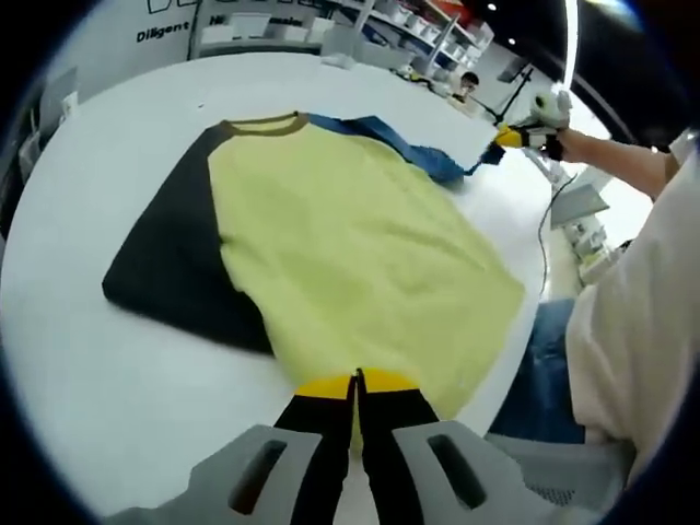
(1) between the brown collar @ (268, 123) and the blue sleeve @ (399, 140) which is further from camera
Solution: The blue sleeve.
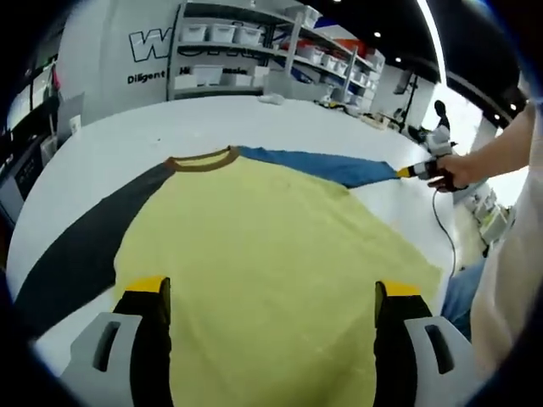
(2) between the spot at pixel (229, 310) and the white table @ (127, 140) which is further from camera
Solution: The white table @ (127, 140).
